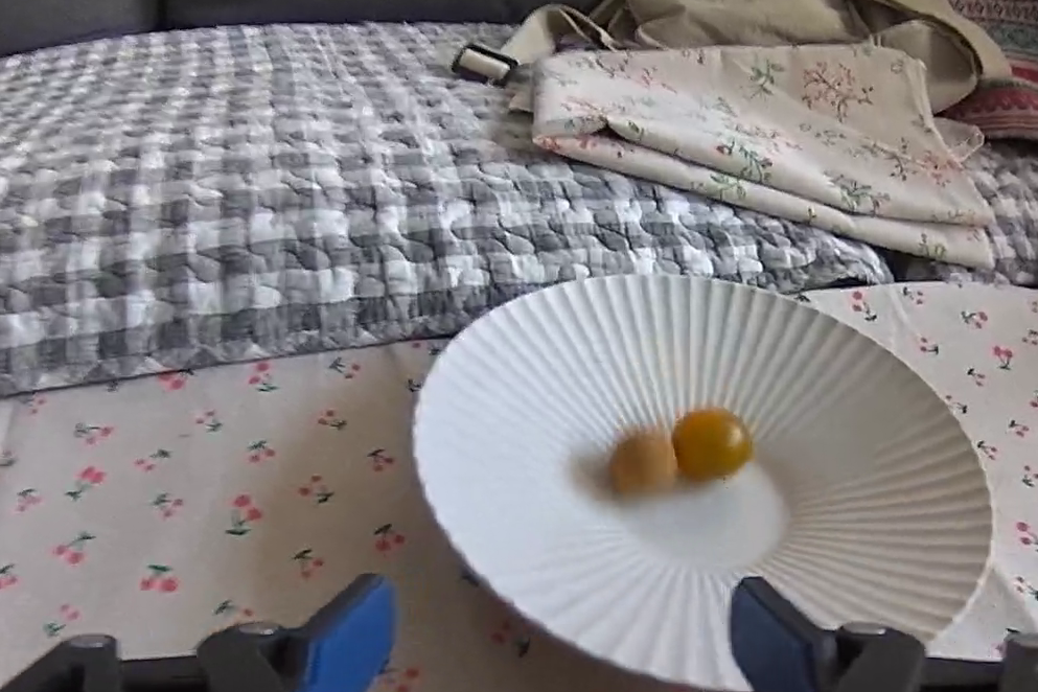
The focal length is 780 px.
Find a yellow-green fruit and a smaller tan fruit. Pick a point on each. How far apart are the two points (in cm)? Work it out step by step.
Yellow-green fruit: at (711, 444), depth ≈ 29.4 cm
Smaller tan fruit: at (643, 461), depth ≈ 29.7 cm
Offset in the image plane ≈ 2.7 cm
Depth offset = 29.7 - 29.4 = 0.3 cm
Distance = √(offset in the image plane² + depth offset²) = √(2.7² + 0.3²) = 2.7 cm
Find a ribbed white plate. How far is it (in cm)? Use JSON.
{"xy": [875, 424], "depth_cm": 30.9}
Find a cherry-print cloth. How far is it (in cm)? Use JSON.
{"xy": [49, 521], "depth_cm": 26.0}
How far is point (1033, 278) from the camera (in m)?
0.473
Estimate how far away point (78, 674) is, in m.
0.079
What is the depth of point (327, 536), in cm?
27.2
